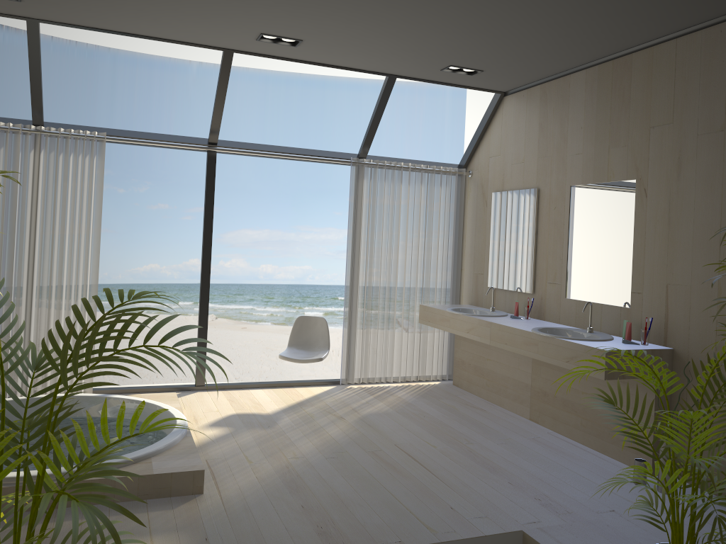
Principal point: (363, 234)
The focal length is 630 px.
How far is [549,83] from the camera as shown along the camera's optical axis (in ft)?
16.8

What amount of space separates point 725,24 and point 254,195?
13.0 m

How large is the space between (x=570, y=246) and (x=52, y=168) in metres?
4.03

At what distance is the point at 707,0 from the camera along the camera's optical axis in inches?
135

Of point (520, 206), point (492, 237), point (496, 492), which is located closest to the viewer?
point (496, 492)

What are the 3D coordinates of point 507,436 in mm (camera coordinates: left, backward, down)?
(-1028, -4474, 1443)

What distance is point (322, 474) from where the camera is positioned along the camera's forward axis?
11.7 feet

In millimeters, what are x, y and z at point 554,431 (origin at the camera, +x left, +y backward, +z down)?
(-1417, -4653, 1459)

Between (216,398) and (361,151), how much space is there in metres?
2.52

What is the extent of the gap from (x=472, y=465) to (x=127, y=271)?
1255 centimetres

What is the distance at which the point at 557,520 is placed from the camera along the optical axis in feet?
10.2

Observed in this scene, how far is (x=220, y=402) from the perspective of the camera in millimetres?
5005

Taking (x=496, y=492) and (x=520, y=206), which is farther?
(x=520, y=206)

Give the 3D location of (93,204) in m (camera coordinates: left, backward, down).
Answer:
(2.13, -4.97, -0.24)

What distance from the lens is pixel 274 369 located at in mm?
15811

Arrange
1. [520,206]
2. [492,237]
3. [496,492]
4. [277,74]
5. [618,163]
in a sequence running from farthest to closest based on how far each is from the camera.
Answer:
[277,74]
[492,237]
[520,206]
[618,163]
[496,492]

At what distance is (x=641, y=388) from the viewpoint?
3916mm

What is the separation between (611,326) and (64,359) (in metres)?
3.69

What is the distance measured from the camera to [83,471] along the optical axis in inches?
60.4

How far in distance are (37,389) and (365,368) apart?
8.90ft

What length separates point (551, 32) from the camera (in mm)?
4061

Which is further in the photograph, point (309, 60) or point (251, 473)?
point (309, 60)

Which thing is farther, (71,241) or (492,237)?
(492,237)
